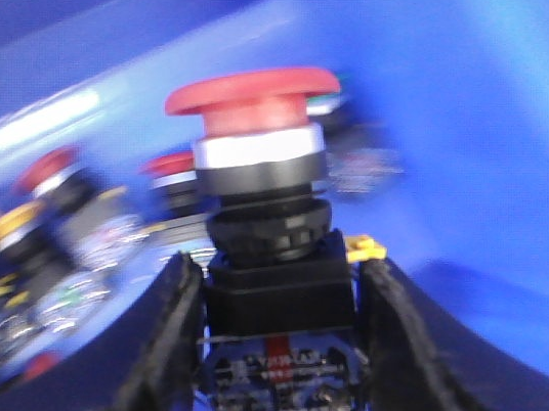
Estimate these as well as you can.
Operator: Now determine: pixel (356, 10) or pixel (207, 139), which is farther from the camera?
A: pixel (356, 10)
B: pixel (207, 139)
Robot: A
Operator: What's the z-distance of pixel (457, 344) from the camera?
A: 7.9 cm
B: 5.4 cm
Robot: A
Operator: If I'm looking through this camera, how far away is pixel (497, 181)?
A: 16.3 cm
B: 23.4 cm
Robot: B
Operator: Checking: how far is pixel (92, 143) from my camera right now?
A: 32.1 cm
B: 119.8 cm
C: 62.0 cm
Robot: A
